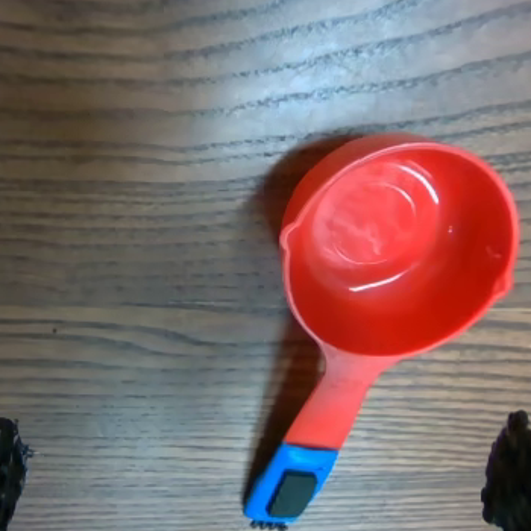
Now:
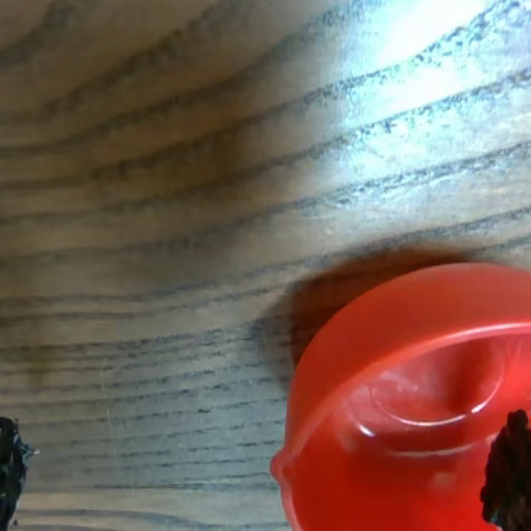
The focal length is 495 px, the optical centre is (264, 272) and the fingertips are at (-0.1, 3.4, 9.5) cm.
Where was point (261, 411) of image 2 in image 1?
[253, 247]
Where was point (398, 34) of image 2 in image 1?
out of view
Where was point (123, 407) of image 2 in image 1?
[154, 236]
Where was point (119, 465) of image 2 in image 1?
[143, 285]
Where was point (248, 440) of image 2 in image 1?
[241, 271]
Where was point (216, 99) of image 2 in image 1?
[253, 17]
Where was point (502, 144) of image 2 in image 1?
[423, 73]
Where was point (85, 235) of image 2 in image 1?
[152, 100]
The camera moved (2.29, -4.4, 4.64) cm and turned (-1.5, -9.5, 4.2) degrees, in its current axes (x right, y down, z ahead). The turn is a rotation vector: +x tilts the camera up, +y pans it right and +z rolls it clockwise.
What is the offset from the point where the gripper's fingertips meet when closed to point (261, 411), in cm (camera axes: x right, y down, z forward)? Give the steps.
Match in image 1: (253, 247)
Lens distortion: small
With the camera's turn undone = (253, 247) rotated by (1.5, 9.5, -4.2) degrees = (333, 232)
Parallax in y = 232 - 411 = -179 px
Pixels from centre = 232 - 272 = -40 px
Depth = (focal length · move down - pixels from centre · move ahead) / parallax = (495 · (-4.4) - (-40) · 4.64) / (-179) = (-2178 - (-185.6)) / (-179) = -1992.4 / (-179) = 11.1 cm
Right of the camera = (x - centre x) · depth / focal length = (261 - 264) · 11.1 / 495 = -0.1 cm
Down from the camera = (y - centre y) · depth / focal length = (411 - 272) · 11.1 / 495 = 3.1 cm
From the fingertips = (right, down, depth) - fingertips = (-0.1, 3.1, 11.1) - (-0.1, 3.4, 9.5) = (0.0, -0.3, 1.6) cm
Between the fingers? no
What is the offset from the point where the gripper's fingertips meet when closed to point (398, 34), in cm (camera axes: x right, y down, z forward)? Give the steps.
Match in image 1: out of view, so can't triangulate
Depth by eye ≈ 8.3 cm
Right of the camera = (x - centre x) · depth / focal length = (398 - 264) · 8.3 / 495 = 2.2 cm
Down from the camera = (y - centre y) · depth / focal length = (34 - 272) · 8.3 / 495 = -4.0 cm
From the fingertips = (right, down, depth) - fingertips = (2.2, -4.0, 8.3) - (-0.1, 3.4, 9.5) = (2.3, -7.4, -1.2) cm
Between the fingers? no
